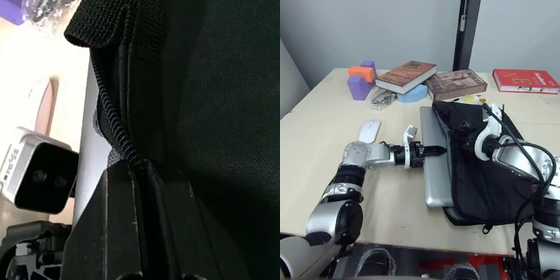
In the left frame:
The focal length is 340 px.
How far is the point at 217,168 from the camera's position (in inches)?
3.97

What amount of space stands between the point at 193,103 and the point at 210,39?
0.023 metres

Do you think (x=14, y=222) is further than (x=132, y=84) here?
Yes

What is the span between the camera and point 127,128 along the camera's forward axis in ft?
0.315

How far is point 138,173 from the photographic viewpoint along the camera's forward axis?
8.4 centimetres

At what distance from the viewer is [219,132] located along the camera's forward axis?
0.105m

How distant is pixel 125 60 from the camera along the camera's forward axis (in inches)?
4.09

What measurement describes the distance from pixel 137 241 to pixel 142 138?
4.0 cm

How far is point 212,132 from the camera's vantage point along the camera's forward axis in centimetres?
10.6

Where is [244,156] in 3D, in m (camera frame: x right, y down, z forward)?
(0.029, 0.004, 0.098)

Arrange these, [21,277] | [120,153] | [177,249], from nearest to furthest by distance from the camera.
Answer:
[177,249], [120,153], [21,277]

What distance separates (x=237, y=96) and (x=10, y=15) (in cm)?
43.9

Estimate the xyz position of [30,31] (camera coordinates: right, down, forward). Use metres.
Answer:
(-0.140, -0.140, 0.423)

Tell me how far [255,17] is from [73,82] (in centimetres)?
23.9

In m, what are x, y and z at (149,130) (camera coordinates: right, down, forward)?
(0.003, -0.003, 0.102)

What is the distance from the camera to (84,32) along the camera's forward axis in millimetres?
106

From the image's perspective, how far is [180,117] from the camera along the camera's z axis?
11.1 cm

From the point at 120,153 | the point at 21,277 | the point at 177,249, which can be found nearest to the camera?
the point at 177,249

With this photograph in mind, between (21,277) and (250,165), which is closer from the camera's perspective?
(250,165)

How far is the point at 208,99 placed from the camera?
0.361 feet

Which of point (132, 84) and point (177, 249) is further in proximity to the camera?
point (132, 84)

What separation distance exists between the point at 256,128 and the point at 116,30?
5.0 cm

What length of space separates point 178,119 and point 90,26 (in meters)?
0.041
